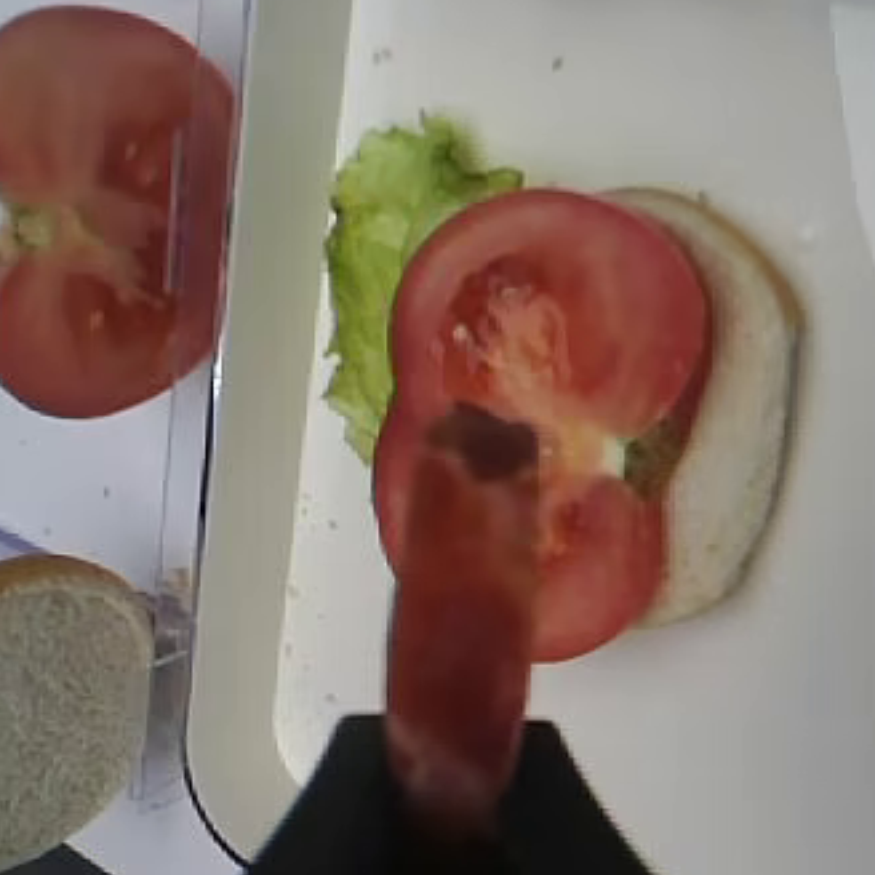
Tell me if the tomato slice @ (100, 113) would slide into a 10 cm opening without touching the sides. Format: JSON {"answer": true}
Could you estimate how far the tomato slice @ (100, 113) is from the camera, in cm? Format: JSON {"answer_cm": 29.3}
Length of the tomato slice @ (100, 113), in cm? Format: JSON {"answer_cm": 9.2}
